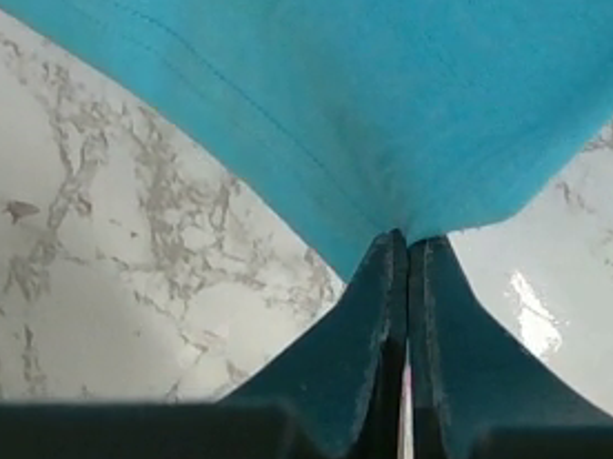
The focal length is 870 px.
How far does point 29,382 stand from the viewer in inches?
11.01

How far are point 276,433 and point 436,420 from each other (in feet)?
0.134

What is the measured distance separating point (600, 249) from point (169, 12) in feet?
0.401

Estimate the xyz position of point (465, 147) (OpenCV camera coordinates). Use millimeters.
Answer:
(31, -16, 170)

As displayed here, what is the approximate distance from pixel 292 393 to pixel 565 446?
0.053 meters

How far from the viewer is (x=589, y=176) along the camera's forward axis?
0.212 m

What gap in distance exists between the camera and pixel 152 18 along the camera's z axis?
0.207 m

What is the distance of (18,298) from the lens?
0.879 feet

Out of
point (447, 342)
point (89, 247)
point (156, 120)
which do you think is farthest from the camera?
point (89, 247)

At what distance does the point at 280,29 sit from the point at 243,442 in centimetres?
16.3

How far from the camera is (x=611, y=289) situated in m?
0.223

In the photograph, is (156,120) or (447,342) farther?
(156,120)

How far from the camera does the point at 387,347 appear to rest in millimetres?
96

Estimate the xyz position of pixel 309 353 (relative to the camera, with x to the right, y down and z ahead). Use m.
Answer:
(0.001, 0.013, 0.096)

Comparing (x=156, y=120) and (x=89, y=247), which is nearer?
(x=156, y=120)

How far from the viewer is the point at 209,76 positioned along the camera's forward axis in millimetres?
208

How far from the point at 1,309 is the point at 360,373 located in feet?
0.674

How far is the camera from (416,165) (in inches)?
6.75

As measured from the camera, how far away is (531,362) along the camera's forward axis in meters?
0.091

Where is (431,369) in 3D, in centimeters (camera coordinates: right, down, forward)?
(1.3, 1.4, 9.0)

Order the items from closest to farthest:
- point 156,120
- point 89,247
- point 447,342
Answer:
point 447,342 < point 156,120 < point 89,247

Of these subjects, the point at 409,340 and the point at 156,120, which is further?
the point at 156,120

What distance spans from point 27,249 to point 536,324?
145 mm
